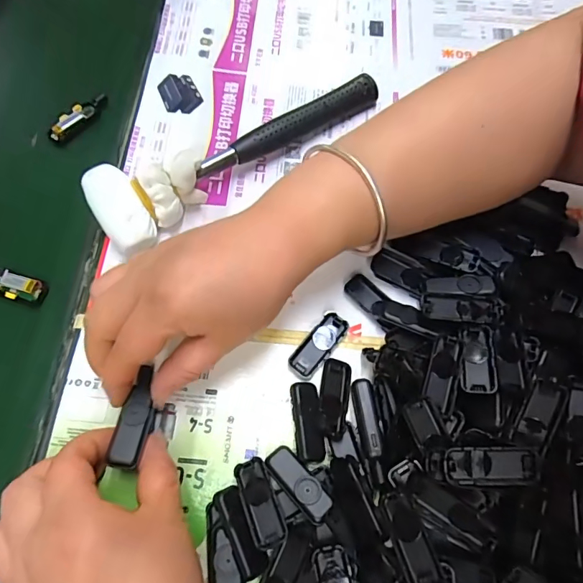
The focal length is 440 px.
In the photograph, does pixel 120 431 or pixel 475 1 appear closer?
pixel 120 431

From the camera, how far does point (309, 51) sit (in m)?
0.397

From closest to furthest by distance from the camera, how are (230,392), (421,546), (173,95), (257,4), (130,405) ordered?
(421,546)
(130,405)
(230,392)
(173,95)
(257,4)

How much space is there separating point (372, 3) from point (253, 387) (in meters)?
0.375

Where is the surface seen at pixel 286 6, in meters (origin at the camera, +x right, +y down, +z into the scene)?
(-0.005, -0.260, 0.411)

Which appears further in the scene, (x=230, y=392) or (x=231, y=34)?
(x=231, y=34)

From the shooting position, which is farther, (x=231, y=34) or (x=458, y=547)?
(x=231, y=34)

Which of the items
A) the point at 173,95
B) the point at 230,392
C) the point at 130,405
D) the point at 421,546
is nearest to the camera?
the point at 421,546

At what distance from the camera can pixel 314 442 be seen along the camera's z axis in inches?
9.97

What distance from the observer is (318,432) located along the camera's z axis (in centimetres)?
25.5

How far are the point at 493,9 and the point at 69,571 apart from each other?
20.92 inches

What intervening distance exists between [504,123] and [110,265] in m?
0.256

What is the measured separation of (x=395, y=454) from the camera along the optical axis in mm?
242

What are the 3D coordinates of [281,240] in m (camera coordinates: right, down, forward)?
(-0.005, -0.026, 0.232)

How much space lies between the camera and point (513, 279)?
0.290 m

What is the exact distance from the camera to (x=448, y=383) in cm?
25.3

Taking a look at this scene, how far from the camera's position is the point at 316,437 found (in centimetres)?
25.4

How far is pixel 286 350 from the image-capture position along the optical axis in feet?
0.931

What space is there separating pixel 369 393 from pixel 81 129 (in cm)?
31.7

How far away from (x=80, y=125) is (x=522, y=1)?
0.418 metres

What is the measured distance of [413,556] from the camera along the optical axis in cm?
22.2

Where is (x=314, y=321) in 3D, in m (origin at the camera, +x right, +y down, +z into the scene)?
(0.016, 0.020, 0.296)

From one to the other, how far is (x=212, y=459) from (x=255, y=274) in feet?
0.377
